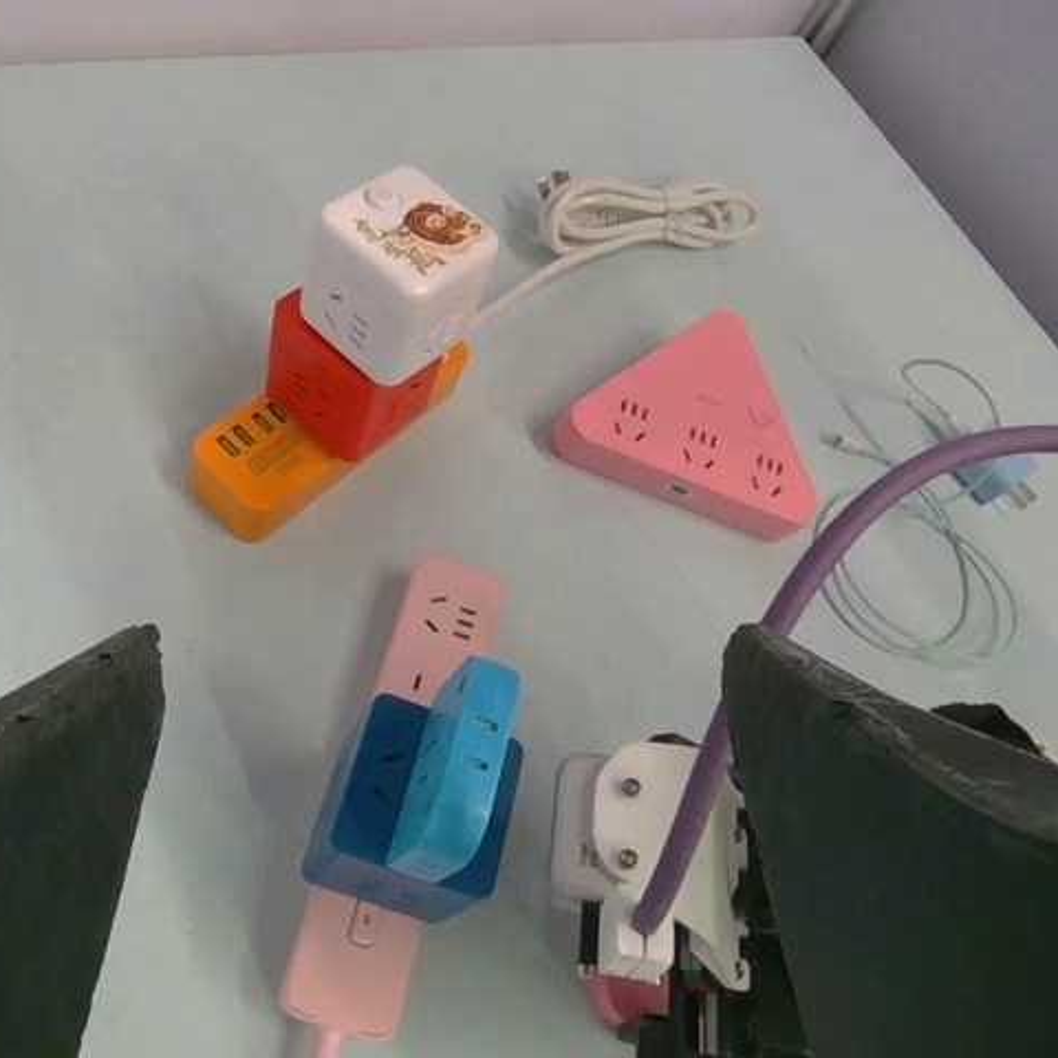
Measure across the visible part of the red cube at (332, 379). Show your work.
Actual size ≈ 7.1 cm
Opposite edges: (270, 350), (412, 418)
Size in the image = sqrt((412 - 270)^2 + (418 - 350)^2) = 157 px
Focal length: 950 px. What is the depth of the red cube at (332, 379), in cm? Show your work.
Distance from the camera = focal length * actual size / size in the image = 950 * 7.1 / 157 = 43.0 cm
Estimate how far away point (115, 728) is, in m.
0.128
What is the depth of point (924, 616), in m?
0.554
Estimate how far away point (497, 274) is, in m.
0.587
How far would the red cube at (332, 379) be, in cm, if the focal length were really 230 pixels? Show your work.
Distance from the camera = focal length * actual size / size in the image = 230 * 7.1 / 157 = 10.4 cm
